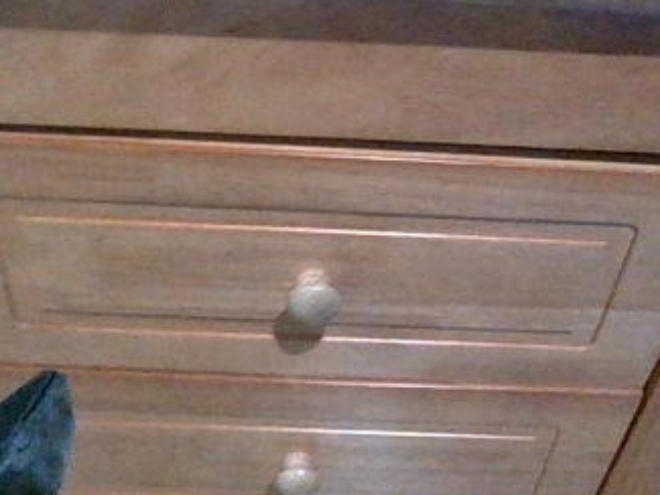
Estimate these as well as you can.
In this image, the depth of the round wooden knob at pixel (x=315, y=301) is roughly 15 inches.
Measured in 3D, the distance from the surface at (x=502, y=27) to the round wooden knob at pixel (x=315, y=301) is 6 inches.
Checking the surface at (x=598, y=378) against the surface at (x=445, y=126), the farther from the camera turns out to be the surface at (x=598, y=378).
Relative to the camera, the surface at (x=585, y=404) sits at a depth of 17 inches.
The surface at (x=27, y=349) lies at roughly 16 inches from the camera.
A string stretched from the surface at (x=445, y=126) to the surface at (x=27, y=349) would measure 9 inches.
